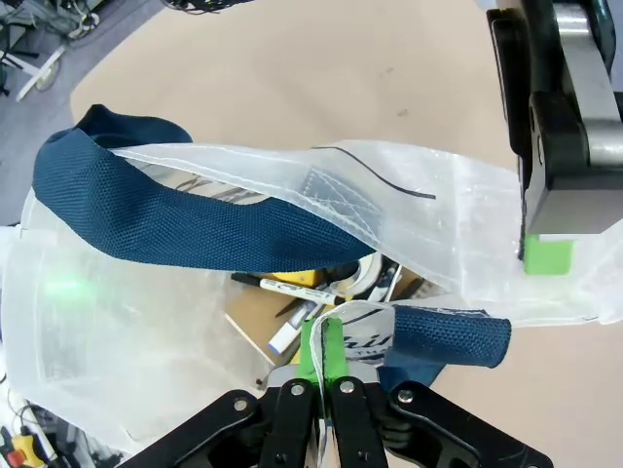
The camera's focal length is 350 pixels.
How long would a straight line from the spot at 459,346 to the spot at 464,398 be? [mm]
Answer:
Best guess: 269 mm.
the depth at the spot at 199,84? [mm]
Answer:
Close to 450 mm.
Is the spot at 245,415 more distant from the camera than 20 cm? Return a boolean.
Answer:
False
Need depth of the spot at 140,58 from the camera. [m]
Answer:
The spot at 140,58 sits about 0.473 m away.
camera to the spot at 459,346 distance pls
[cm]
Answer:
Estimated at 13.1 cm.
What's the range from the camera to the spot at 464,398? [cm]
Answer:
34.1 cm.
